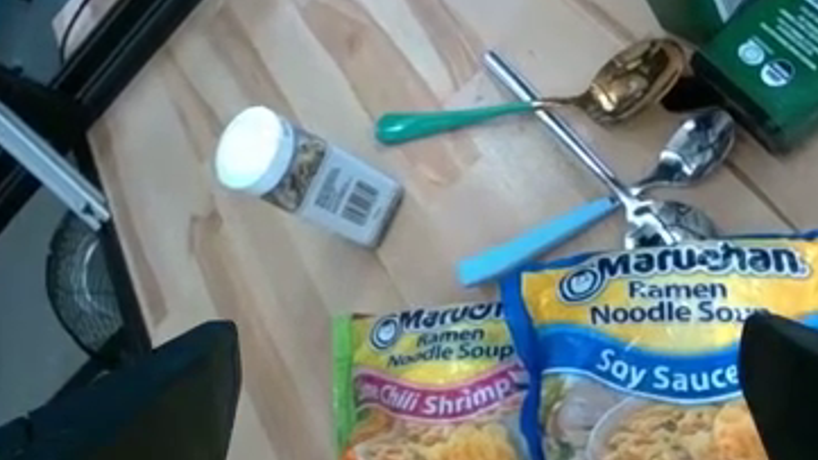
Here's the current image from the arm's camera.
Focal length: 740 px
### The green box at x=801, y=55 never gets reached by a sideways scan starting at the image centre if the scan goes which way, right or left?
left

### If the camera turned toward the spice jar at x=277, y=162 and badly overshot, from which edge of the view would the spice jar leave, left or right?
right

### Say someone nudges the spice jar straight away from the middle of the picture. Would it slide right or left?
left

